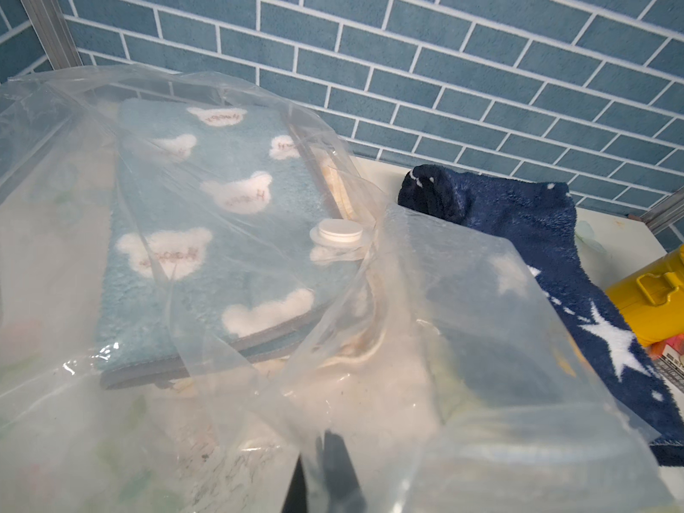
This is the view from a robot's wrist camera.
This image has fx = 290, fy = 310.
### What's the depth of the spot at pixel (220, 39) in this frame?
0.449 metres

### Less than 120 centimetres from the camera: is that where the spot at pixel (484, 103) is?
yes

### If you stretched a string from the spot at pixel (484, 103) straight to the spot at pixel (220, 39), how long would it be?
0.438 metres

